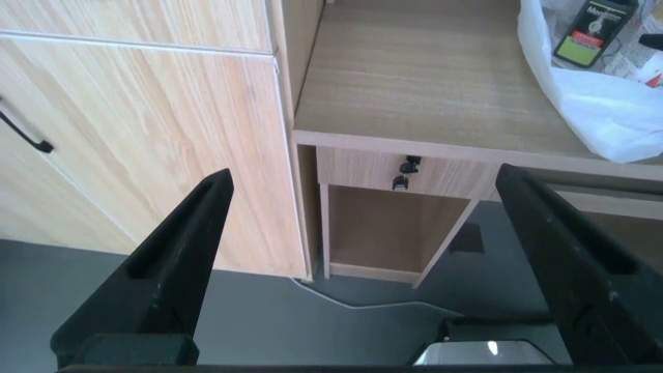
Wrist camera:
camera-to-point at (399, 252) distance: 39.7in
camera range to the point at (416, 233): 40.9in
real distance the point at (416, 233) to the point at (30, 273): 49.4in
the point at (378, 344) depth (from camera): 39.1in
the point at (258, 290) range from camera: 42.4in
camera depth of the point at (610, 44): 22.2in
